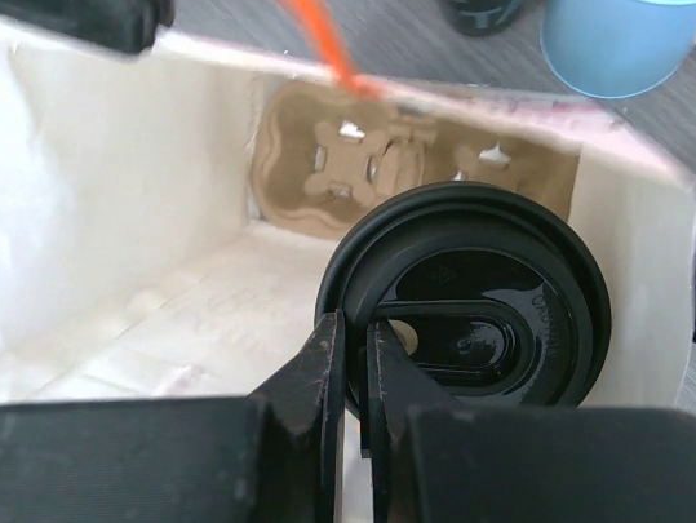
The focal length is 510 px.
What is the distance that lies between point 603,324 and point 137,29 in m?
0.139

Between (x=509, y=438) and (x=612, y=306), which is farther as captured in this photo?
(x=612, y=306)

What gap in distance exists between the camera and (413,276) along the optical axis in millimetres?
142

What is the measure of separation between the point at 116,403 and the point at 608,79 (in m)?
0.381

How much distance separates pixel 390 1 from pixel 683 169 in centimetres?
25.8

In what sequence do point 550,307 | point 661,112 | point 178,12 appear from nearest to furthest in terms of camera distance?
point 550,307 < point 661,112 < point 178,12

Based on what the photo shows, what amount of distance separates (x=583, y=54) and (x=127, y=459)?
14.40 inches

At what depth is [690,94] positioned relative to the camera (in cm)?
34.9

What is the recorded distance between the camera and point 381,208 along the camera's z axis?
14.6cm

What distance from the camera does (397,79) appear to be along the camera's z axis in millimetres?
407

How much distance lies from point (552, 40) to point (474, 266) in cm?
28.4

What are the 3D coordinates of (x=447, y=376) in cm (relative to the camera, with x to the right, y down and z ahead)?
(2.9, 3.4, 14.6)

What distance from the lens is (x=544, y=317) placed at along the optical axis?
141mm

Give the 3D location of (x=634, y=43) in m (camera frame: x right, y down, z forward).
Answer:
(0.163, -0.124, 0.280)

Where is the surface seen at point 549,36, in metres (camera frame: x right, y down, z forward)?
(0.144, -0.161, 0.355)

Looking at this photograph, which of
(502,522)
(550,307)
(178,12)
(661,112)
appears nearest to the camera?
(502,522)

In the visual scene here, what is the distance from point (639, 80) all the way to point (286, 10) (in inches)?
11.20

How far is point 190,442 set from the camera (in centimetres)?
3.4

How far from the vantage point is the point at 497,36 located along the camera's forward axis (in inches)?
15.19

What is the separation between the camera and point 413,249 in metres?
0.137

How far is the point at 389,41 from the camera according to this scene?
1.340ft

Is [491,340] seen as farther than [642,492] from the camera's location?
Yes

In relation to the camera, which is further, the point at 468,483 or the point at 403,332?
the point at 403,332
